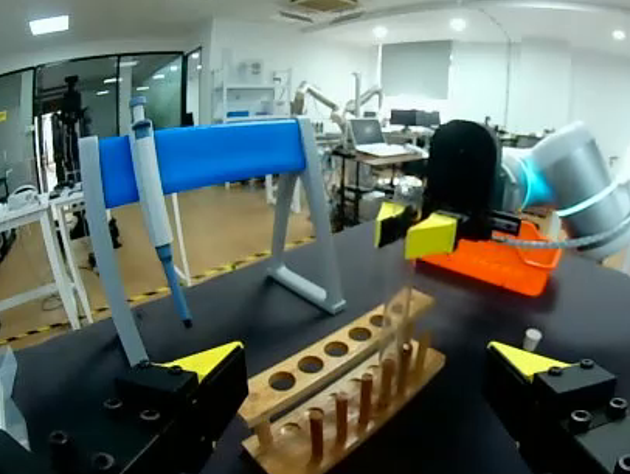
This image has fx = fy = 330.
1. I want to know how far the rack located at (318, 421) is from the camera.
It's roughly 0.22 m from the lens.
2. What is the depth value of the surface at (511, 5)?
Approximately 2.54 m.
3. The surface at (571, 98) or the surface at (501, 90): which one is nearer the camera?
The surface at (571, 98) is in front.
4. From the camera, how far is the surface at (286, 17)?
Depth: 4.19 m.
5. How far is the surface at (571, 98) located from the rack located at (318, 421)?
5.31 m
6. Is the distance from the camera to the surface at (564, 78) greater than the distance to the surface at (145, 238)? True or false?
true
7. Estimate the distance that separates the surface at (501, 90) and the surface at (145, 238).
roughly 5.38 m
